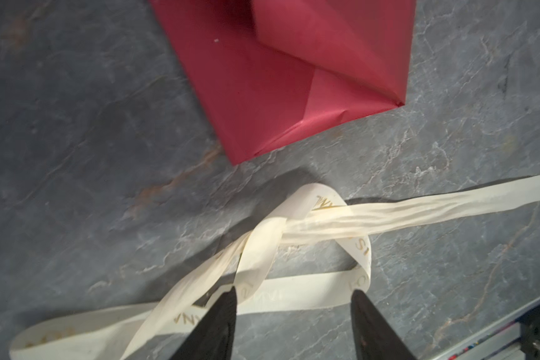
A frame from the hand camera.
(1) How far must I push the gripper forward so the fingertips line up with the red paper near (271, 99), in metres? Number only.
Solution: 0.071
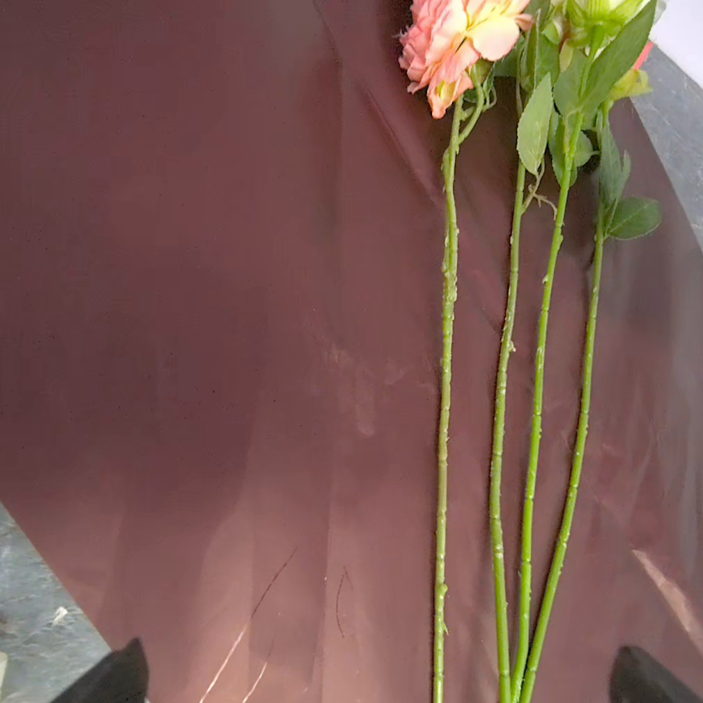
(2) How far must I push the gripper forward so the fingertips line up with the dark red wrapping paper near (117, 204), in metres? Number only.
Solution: 0.161
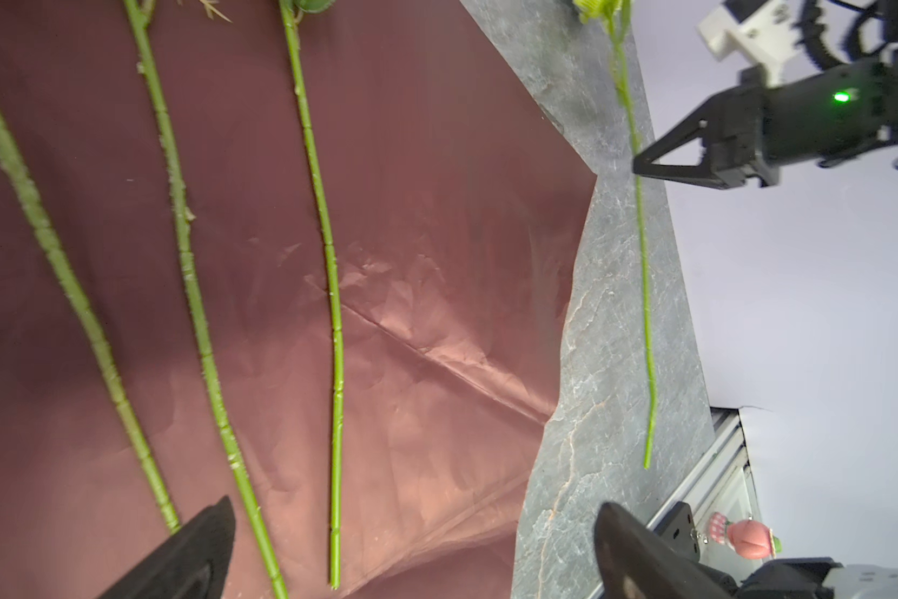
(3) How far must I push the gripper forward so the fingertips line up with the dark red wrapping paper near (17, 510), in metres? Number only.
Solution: 0.042
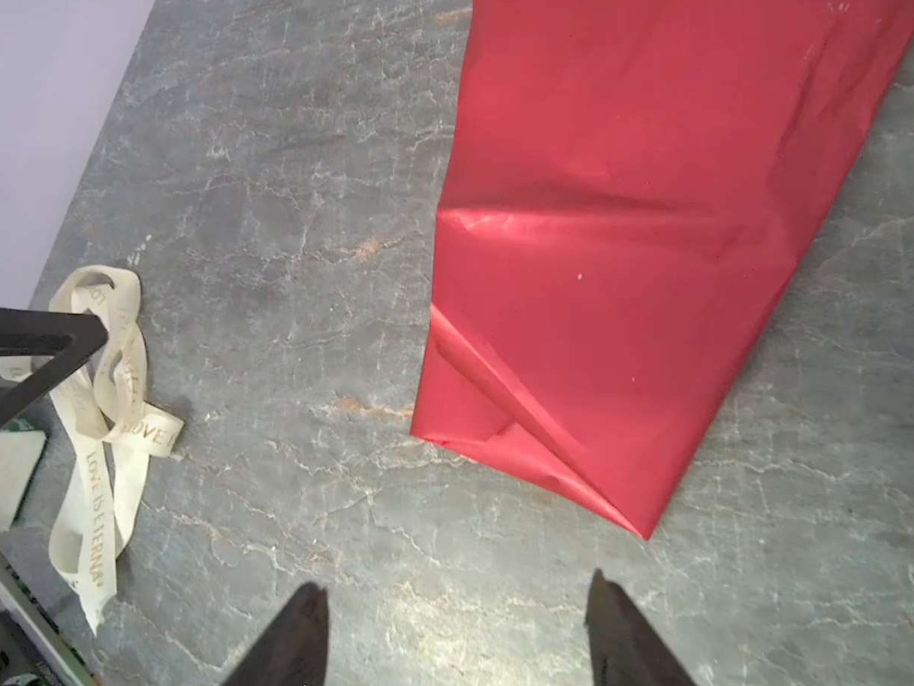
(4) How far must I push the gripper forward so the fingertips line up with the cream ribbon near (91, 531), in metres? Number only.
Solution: 0.225
